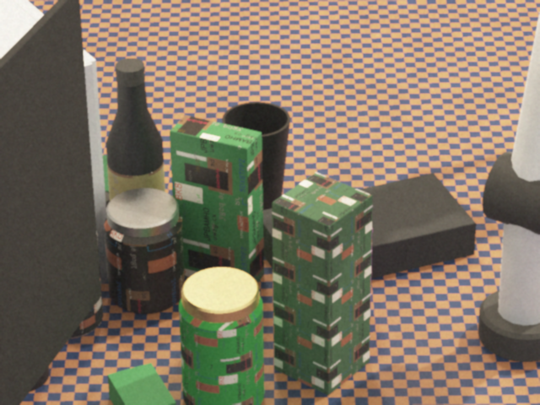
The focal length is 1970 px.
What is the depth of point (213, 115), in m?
2.39
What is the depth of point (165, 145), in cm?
233.2
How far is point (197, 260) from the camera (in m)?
2.09
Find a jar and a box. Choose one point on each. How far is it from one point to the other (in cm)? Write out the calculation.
Jar: at (222, 338), depth ≈ 184.3 cm
Box: at (218, 195), depth ≈ 203.0 cm
Difference in the image plane ≈ 13.5 cm
Depth difference = 203.0 - 184.3 = 18.7 cm
Distance = √(difference in the image plane² + depth difference²) = √(13.5² + 18.7²) = 23.1 cm
